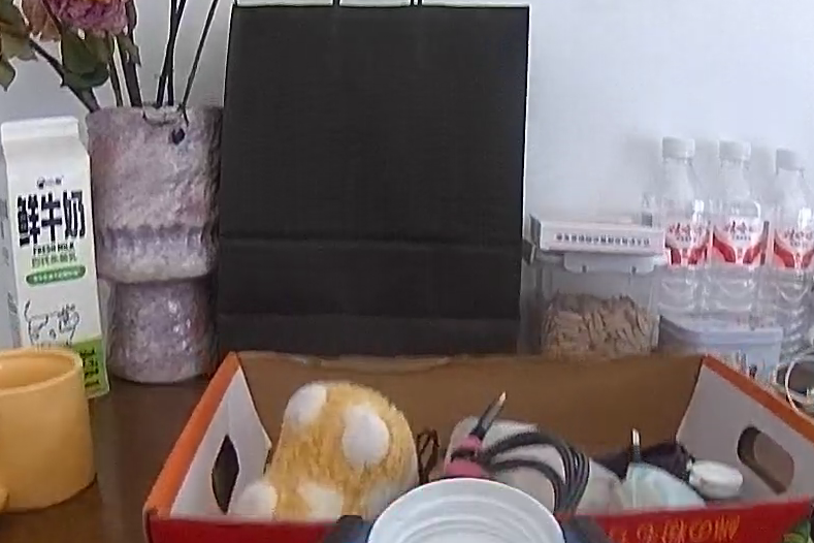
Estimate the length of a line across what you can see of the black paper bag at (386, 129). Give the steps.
Real size: about 25.1 cm
Edge pixels: (223, 125), (524, 134)
Size in pixels = sqrt((524 - 223)^2 + (134 - 125)^2) = 301 px
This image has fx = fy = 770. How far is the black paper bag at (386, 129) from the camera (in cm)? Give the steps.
Depth = focal length * real size / size in pixels = 770 * 25.1 / 301 = 64.2 cm
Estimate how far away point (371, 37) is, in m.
0.60
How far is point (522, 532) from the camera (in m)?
0.14
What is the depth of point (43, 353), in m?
0.46
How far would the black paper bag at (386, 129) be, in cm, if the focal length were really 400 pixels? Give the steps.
Depth = focal length * real size / size in pixels = 400 * 25.1 / 301 = 33.4 cm
